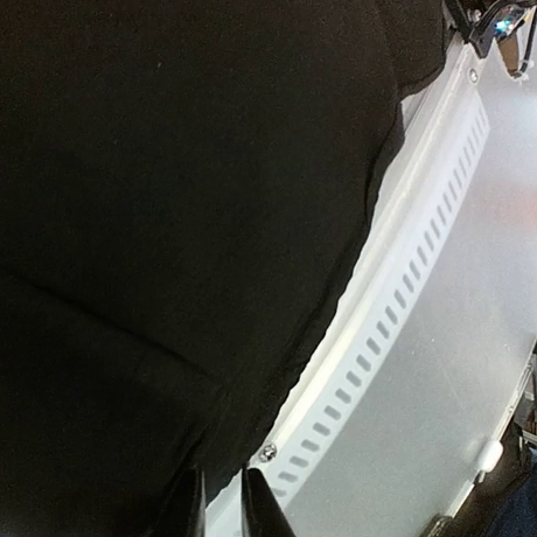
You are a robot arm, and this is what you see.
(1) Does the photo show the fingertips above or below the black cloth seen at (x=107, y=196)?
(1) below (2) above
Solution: (1)
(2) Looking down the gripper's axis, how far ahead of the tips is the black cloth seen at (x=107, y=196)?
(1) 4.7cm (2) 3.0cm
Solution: (1)
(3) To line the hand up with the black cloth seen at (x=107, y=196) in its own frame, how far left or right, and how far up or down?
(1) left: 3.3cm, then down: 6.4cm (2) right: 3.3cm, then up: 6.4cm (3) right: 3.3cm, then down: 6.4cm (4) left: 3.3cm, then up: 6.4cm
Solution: (4)
